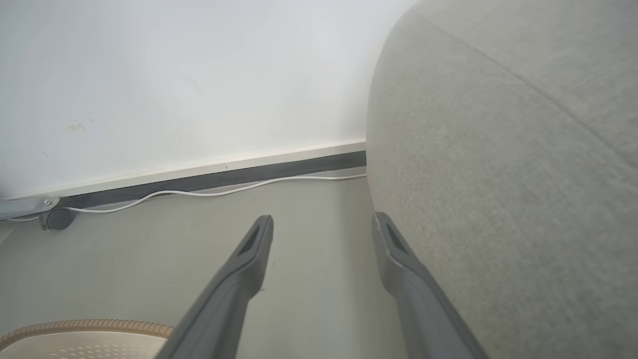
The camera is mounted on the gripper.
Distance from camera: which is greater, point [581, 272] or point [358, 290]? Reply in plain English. It's point [358, 290].
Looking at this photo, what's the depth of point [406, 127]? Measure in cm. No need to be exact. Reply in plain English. 19 cm or so.
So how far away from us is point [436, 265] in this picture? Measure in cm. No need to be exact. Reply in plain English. That's 15 cm.
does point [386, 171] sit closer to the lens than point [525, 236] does no
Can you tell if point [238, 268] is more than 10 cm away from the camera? no
